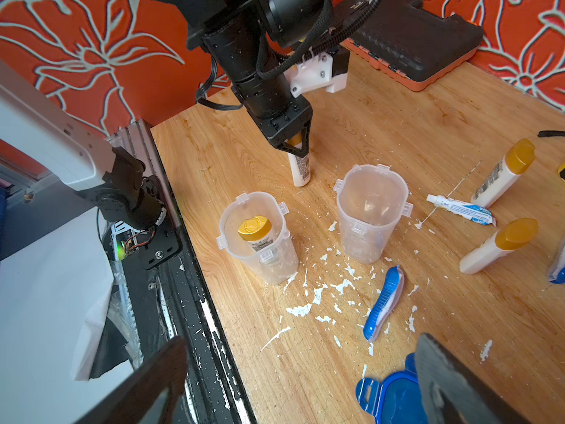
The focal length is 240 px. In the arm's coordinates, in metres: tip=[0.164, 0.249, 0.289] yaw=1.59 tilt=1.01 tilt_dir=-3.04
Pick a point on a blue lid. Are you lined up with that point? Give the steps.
Blue lid: pixel (391, 400)
Going straight down, the gripper lands at: (330, 360)
Offset right in the image ~ 0.072 m
Offset up in the image ~ -0.039 m
Image right, in the arm's axes = (cos(yaw), sin(yaw)) = (cos(1.59), sin(1.59)) = (-0.019, 1.000)
Image up, in the arm's axes = (-sin(yaw), cos(yaw)) = (-1.000, -0.019)
Move = offset right * image right + offset up * image up = 0.072 * (-0.019, 1.000) + (-0.039) * (-1.000, -0.019) = (0.038, 0.073) m
Target = tip + move = (0.164, 0.249) + (0.038, 0.073) = (0.202, 0.322) m
Length of the move = sqrt(0.038**2 + 0.073**2) = 0.082 m
Lined up (within 0.02 m)? 0.082 >= 0.02, so no
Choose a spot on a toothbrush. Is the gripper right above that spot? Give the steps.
Toothbrush: pixel (393, 283)
Going straight down, the gripper lands at: (330, 360)
Offset right in the image ~ 0.097 m
Offset up in the image ~ 0.089 m
Image right, in the arm's axes = (cos(yaw), sin(yaw)) = (cos(1.59), sin(1.59)) = (-0.019, 1.000)
Image up, in the arm's axes = (-sin(yaw), cos(yaw)) = (-1.000, -0.019)
Move = offset right * image right + offset up * image up = 0.097 * (-0.019, 1.000) + 0.089 * (-1.000, -0.019) = (-0.091, 0.095) m
Target = tip + move = (0.164, 0.249) + (-0.091, 0.095) = (0.073, 0.344) m
Length of the move = sqrt((-0.091)**2 + 0.095**2) = 0.132 m
Lined up (within 0.02 m)? 0.132 >= 0.02, so no
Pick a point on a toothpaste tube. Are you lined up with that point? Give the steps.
Toothpaste tube: pixel (470, 211)
Going straight down, the gripper lands at: (330, 360)
Offset right in the image ~ 0.231 m
Offset up in the image ~ 0.189 m
Image right, in the arm's axes = (cos(yaw), sin(yaw)) = (cos(1.59), sin(1.59)) = (-0.019, 1.000)
Image up, in the arm's axes = (-sin(yaw), cos(yaw)) = (-1.000, -0.019)
Move = offset right * image right + offset up * image up = 0.231 * (-0.019, 1.000) + 0.189 * (-1.000, -0.019) = (-0.193, 0.227) m
Target = tip + move = (0.164, 0.249) + (-0.193, 0.227) = (-0.029, 0.476) m
Length of the move = sqrt((-0.193)**2 + 0.227**2) = 0.298 m
Lined up (within 0.02 m)? 0.298 >= 0.02, so no
